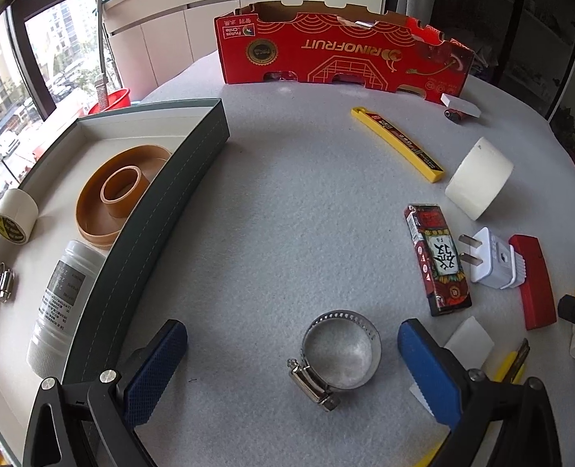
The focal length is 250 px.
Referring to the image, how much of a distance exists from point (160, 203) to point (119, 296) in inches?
2.09

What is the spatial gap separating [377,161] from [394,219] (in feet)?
0.176

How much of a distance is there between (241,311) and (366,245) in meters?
0.074

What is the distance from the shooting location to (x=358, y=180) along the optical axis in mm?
159

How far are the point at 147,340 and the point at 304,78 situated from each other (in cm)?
28.3

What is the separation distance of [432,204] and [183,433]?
0.183m

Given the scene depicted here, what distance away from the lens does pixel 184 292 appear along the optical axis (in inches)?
4.68

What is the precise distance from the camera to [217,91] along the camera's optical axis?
0.244m

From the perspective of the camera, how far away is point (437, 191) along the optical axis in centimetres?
15.5

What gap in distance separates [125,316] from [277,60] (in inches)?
10.65

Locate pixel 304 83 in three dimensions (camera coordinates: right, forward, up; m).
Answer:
(0.018, 0.248, 0.172)

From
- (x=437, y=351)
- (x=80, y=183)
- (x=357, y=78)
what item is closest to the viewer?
(x=437, y=351)

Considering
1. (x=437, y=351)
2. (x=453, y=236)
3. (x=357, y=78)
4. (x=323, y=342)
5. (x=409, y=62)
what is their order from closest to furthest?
(x=437, y=351)
(x=323, y=342)
(x=453, y=236)
(x=409, y=62)
(x=357, y=78)

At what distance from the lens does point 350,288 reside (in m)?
0.119

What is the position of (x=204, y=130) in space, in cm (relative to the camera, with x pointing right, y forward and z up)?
(-5.3, 14.6, 6.7)

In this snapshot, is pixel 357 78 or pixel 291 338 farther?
pixel 357 78

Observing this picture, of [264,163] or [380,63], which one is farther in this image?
[380,63]

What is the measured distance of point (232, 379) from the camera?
9.6 cm

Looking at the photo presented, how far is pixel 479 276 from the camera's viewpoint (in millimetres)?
110

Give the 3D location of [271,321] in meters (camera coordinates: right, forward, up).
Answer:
(-0.008, 0.111, -0.041)

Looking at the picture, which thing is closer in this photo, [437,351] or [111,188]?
[437,351]

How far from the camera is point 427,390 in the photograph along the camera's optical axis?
68 mm

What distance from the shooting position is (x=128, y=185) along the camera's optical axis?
0.482 ft
